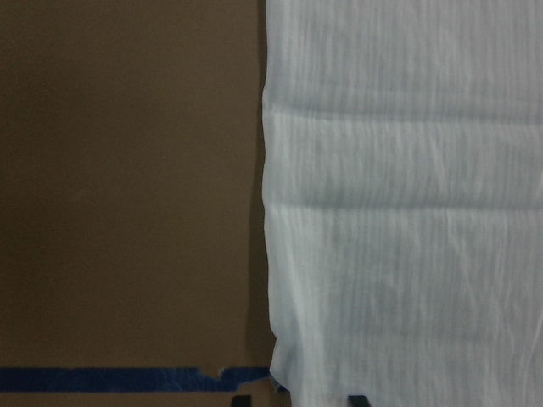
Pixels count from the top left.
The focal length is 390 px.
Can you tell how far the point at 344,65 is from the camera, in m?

Close to 0.183 m.

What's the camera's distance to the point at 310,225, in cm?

Depth: 17.5 cm.

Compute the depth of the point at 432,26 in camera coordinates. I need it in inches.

It's about 7.4 in away.

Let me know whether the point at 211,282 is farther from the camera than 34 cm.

no

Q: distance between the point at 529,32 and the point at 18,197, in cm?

Looks like 25.0 cm.

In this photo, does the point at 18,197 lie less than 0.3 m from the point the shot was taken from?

yes

